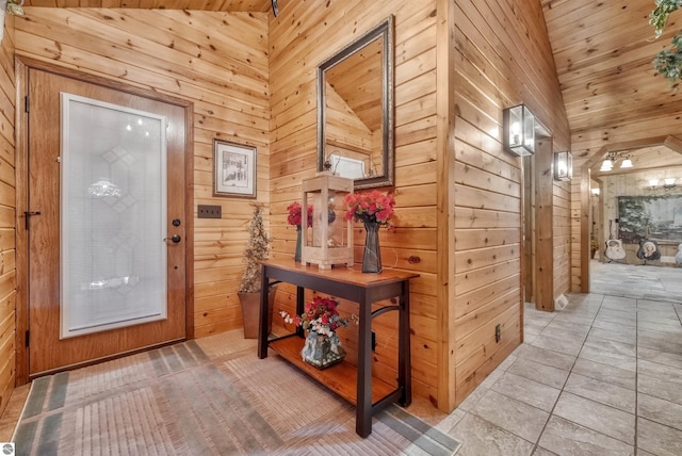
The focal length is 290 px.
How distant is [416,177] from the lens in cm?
174

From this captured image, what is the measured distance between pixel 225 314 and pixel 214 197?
1.13 metres

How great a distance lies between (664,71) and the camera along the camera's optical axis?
1.56 meters

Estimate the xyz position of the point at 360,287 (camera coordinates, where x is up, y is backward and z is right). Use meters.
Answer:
(-0.30, -1.47, 0.10)

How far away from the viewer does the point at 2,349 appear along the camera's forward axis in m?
1.68

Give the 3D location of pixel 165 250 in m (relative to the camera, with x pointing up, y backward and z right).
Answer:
(-0.19, -2.48, -1.48)

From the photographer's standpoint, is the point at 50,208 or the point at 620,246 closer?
the point at 50,208

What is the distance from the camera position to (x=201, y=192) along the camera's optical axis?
2678mm

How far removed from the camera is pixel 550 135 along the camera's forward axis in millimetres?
3482

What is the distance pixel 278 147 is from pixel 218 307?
168cm

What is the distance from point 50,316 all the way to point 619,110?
639 cm

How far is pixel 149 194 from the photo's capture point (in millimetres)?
2398

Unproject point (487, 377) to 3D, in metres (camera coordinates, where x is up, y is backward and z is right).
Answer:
(-1.02, -2.01, 1.00)

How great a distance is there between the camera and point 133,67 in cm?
235

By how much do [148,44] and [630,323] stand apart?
5288 mm

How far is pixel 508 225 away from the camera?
2.36m

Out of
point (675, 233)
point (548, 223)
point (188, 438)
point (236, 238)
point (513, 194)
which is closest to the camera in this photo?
point (188, 438)

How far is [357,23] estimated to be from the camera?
2.14 meters

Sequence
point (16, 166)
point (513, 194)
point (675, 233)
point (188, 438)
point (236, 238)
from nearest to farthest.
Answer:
point (188, 438) → point (16, 166) → point (513, 194) → point (236, 238) → point (675, 233)

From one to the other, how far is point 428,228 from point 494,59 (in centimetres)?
150

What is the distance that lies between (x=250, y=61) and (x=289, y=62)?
1.57 ft

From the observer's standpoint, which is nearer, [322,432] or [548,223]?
[322,432]

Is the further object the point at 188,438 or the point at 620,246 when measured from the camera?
the point at 620,246
